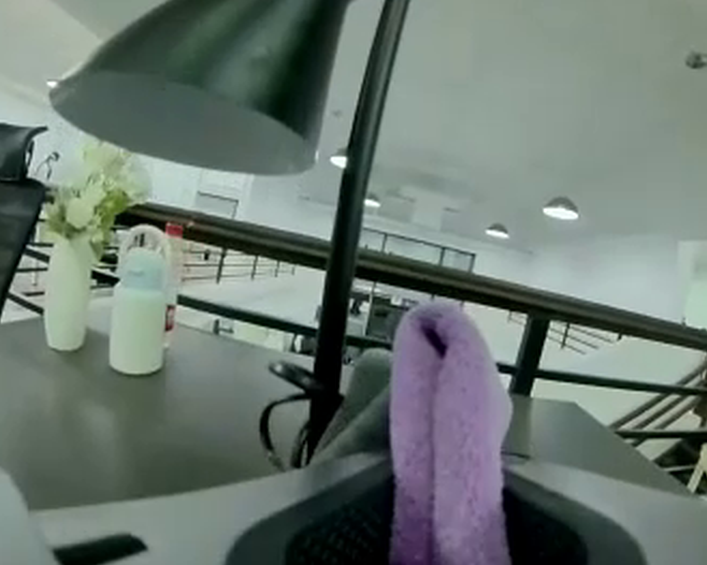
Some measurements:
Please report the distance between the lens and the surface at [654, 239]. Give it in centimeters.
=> Approximately 340.0 centimeters.
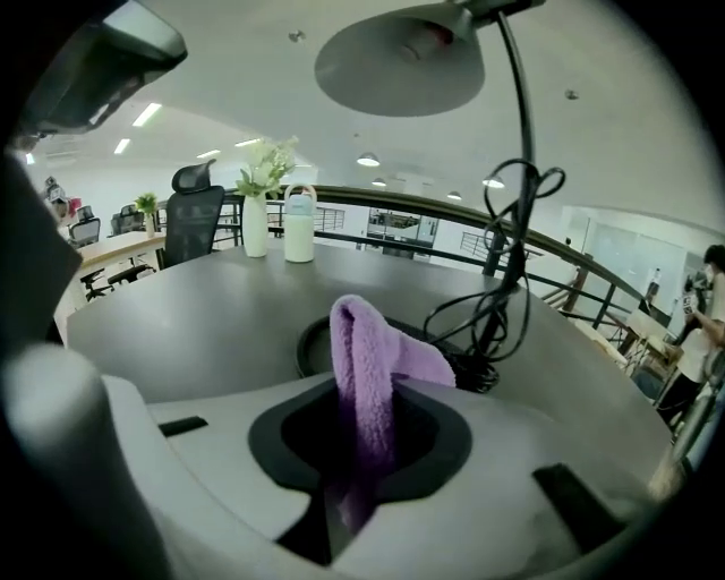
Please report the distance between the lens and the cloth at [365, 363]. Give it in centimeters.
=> Approximately 7.9 centimeters.
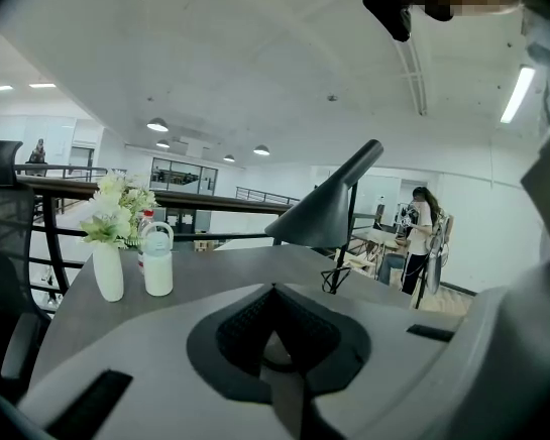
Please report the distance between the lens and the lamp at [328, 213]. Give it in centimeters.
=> Approximately 24.2 centimeters.
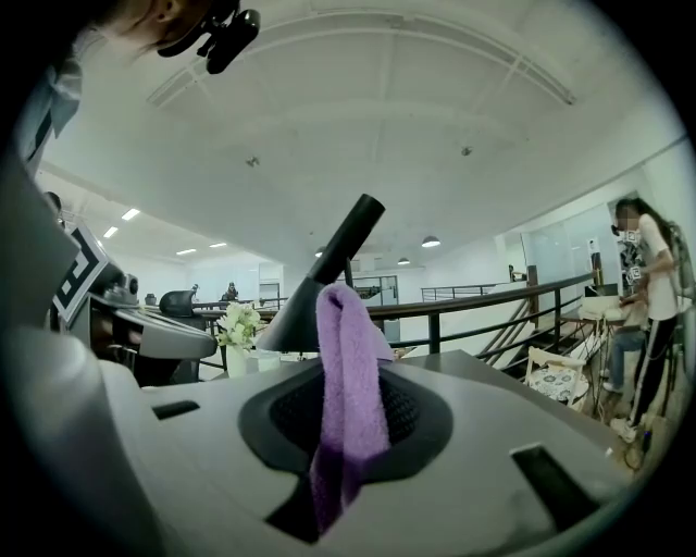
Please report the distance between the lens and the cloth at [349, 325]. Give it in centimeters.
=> Approximately 8.5 centimeters.
